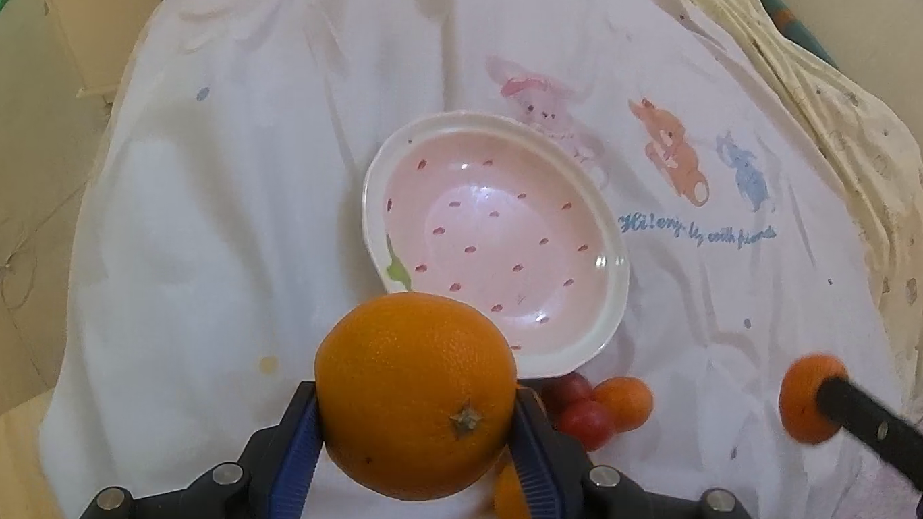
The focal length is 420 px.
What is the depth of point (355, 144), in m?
0.271
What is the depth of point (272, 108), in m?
0.255
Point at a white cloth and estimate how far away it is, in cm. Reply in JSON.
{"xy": [346, 4], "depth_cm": 32.7}
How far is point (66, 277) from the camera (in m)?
0.624
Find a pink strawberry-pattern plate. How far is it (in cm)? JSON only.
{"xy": [478, 211], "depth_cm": 29.5}
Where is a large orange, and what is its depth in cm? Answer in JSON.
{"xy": [413, 373], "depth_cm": 9.8}
